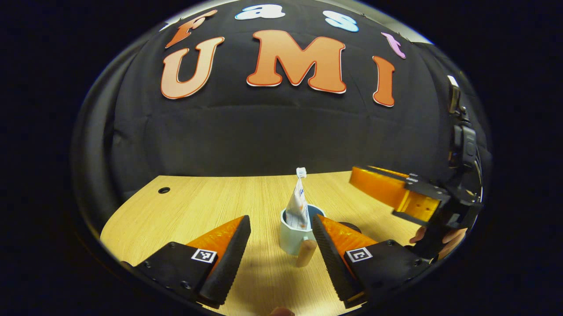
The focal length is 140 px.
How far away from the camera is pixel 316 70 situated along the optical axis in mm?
398

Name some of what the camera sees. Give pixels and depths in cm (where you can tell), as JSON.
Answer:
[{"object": "wooden desktop", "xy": [211, 202], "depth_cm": 39.1}, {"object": "toothpaste", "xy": [298, 207]}, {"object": "dark coaster", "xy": [350, 226]}, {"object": "toothbrush", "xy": [300, 173]}, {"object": "cup", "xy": [294, 235]}]

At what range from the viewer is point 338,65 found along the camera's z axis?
0.390 metres

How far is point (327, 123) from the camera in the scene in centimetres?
51.2

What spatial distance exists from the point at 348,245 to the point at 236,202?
0.386 metres

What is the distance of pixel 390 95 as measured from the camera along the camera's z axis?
1.495 feet

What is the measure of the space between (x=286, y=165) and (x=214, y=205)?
33.0cm

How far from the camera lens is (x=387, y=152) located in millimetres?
614

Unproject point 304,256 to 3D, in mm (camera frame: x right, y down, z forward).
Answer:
(34, 159, 162)

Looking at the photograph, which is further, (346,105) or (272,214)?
(346,105)

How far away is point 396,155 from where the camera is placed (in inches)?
24.77

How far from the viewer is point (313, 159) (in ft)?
1.908

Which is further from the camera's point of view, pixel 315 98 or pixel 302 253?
pixel 315 98

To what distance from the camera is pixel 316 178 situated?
0.575 m

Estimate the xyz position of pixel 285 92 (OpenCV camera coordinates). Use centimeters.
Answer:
(1.6, -27.4, 43.4)

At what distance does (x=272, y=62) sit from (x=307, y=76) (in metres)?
0.137

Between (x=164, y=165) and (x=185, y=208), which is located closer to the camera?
(x=185, y=208)

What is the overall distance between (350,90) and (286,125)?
32.0 centimetres
